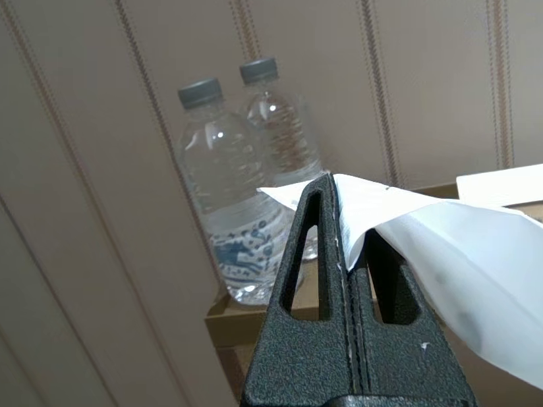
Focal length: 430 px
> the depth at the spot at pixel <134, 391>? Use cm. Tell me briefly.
Depth: 69.0 cm.
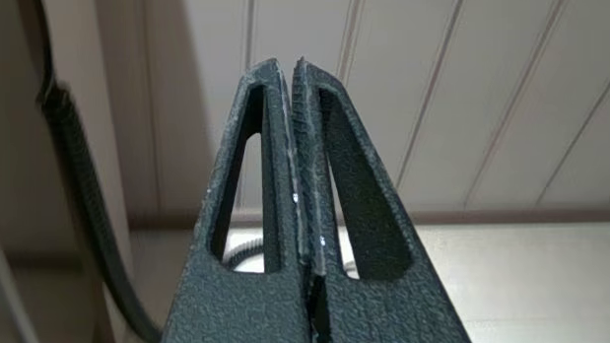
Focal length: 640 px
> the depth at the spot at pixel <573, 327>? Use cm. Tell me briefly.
Depth: 84.7 cm.
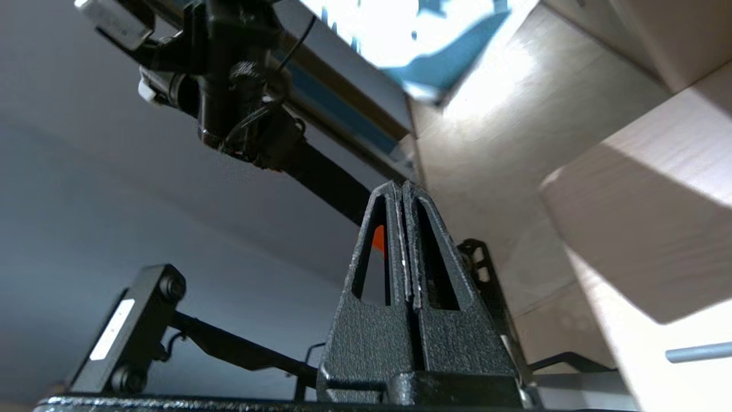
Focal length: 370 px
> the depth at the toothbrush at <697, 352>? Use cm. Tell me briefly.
Depth: 30.7 cm.
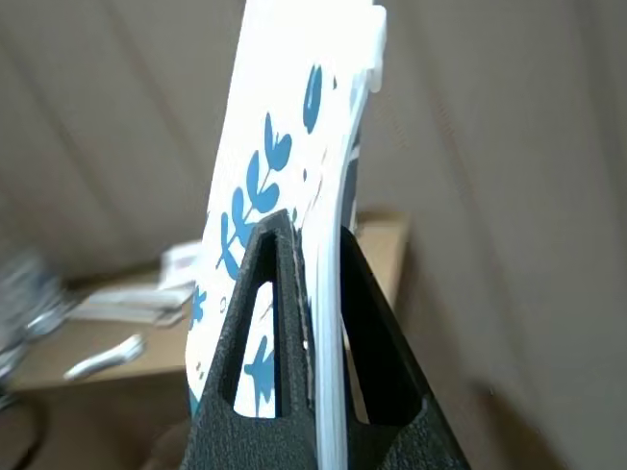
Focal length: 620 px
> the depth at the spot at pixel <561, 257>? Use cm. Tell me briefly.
Depth: 58.8 cm.
